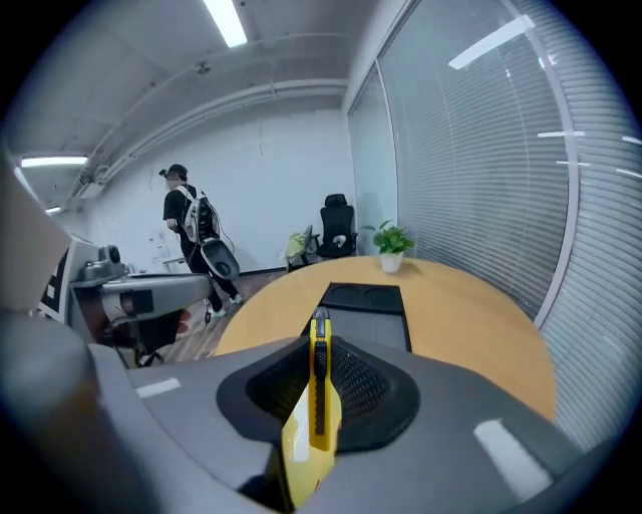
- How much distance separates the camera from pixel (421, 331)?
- 0.34m.
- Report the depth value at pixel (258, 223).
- 2.42m.
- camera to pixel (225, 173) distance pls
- 2.09m.
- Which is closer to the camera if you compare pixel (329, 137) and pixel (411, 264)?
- Pixel (411, 264).
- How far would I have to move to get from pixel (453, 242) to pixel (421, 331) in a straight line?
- 0.61m.
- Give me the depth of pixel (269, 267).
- 2.67m.
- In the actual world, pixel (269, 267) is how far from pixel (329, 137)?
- 2.45m.
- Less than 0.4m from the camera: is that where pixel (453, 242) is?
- No.
